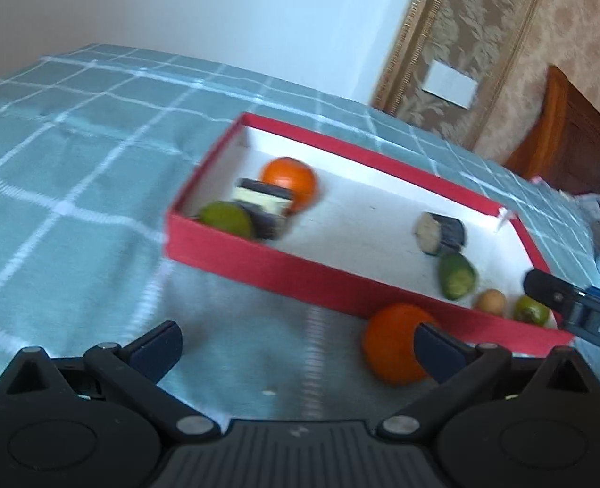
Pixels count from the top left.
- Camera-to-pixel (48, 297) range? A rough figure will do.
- I'd estimate 147 mm.
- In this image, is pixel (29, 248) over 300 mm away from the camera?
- No.
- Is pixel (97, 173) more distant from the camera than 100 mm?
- Yes.
